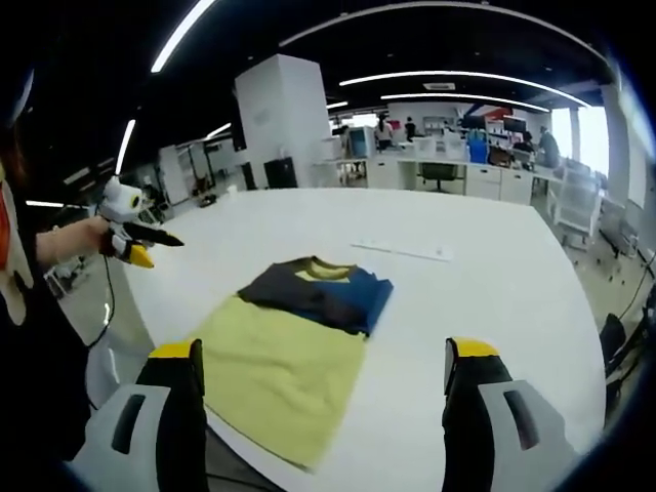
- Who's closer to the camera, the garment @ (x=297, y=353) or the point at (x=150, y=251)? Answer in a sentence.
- Between the point at (x=150, y=251) and the garment @ (x=297, y=353), the nearer to the camera turns out to be the garment @ (x=297, y=353).
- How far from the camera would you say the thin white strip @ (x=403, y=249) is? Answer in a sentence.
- From the viewpoint of this photo, the thin white strip @ (x=403, y=249) is 0.57 m away.
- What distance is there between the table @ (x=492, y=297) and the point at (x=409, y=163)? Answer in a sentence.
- The point at (x=409, y=163) lies at a distance from the table @ (x=492, y=297) of about 2.64 m.
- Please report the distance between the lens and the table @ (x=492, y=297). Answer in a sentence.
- The table @ (x=492, y=297) has a depth from the camera of 0.34 m.
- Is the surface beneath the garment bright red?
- No, it is white.
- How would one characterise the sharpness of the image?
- Somewhat soft and blurry.
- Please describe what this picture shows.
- A wide-angle view of an office shows a yellow, dark grey and blue garment lying on a white table, with black and grey gripper parts with yellow tips in the foreground and people in the background.
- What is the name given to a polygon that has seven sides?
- A polygon with seven sides is called a heptagon.
